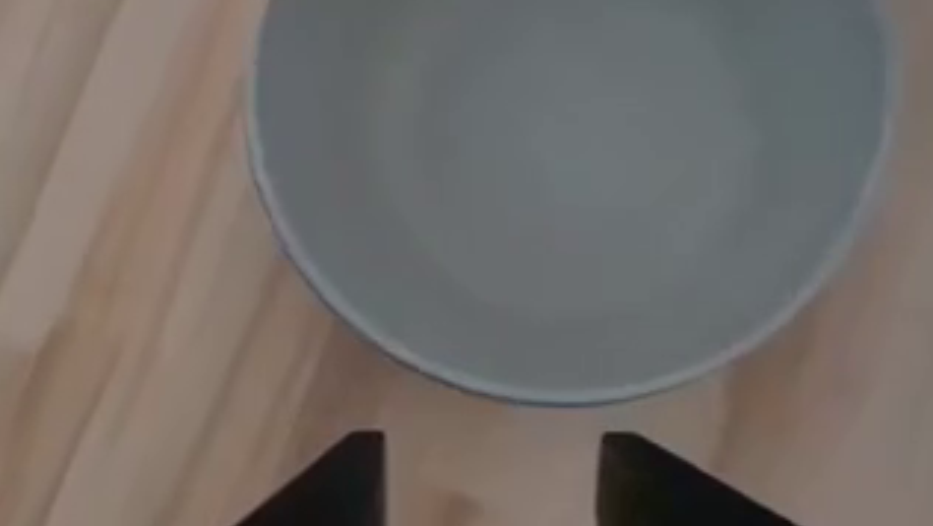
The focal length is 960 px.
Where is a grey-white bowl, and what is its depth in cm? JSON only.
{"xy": [568, 78], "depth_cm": 32.5}
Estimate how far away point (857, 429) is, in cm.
33.4
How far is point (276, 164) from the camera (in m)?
0.256
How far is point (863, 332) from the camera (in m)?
0.338
